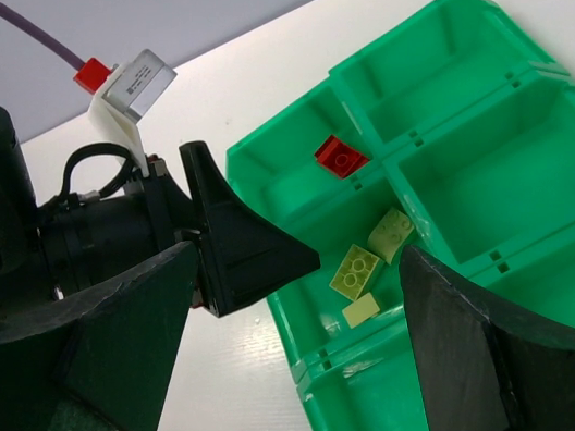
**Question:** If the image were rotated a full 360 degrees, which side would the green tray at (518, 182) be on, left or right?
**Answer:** right

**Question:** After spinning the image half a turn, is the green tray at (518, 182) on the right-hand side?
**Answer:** no

